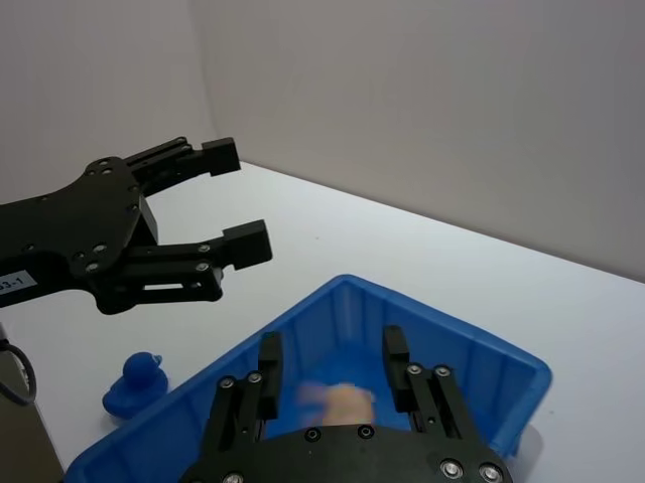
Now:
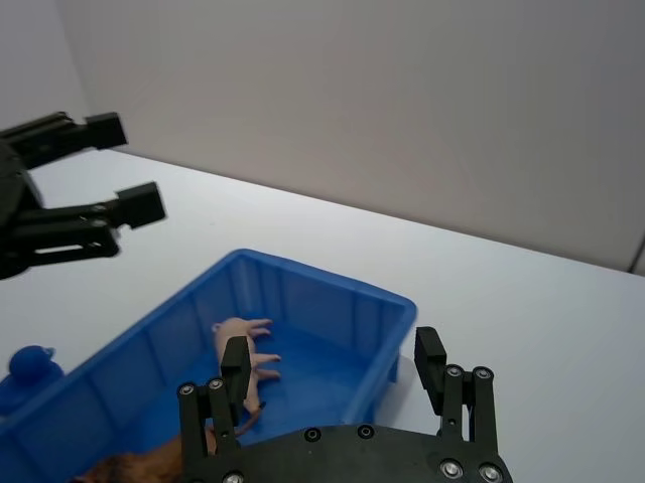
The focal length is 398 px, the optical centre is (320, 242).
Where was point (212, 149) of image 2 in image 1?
[322, 161]
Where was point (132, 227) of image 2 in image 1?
[236, 268]
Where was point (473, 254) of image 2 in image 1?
[622, 301]
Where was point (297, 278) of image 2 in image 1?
[405, 315]
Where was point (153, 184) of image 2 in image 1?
[262, 222]
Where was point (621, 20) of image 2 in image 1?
out of view
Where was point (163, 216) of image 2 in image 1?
[270, 257]
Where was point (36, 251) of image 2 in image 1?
[143, 287]
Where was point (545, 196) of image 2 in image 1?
out of view
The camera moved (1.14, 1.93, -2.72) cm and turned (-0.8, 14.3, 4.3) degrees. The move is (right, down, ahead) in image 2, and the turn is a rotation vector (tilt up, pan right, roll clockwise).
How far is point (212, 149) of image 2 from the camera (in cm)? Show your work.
In image 1: (322, 161)
Lens distortion: small
Without the rotation = (322, 161) rotated by (0.8, -14.3, -4.3) degrees = (214, 156)
Parallax in y = 156 - 149 = 7 px, too small to triangulate
Depth: about 67.7 cm
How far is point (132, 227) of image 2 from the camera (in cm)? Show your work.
In image 1: (236, 268)
Lens distortion: small
Without the rotation = (236, 268) rotated by (0.8, -14.3, -4.3) degrees = (127, 275)
Parallax in y = 275 - 227 = 48 px
Pixels from centre = 275 - 242 = 33 px
Depth = (focal length * move down - pixels from centre * move ahead) / parallax = (398 * 1.93 - 33 * (-2.72)) / 48 = (768.14 - (-89.76)) / 48 = 857.9 / 48 = 17.9 cm
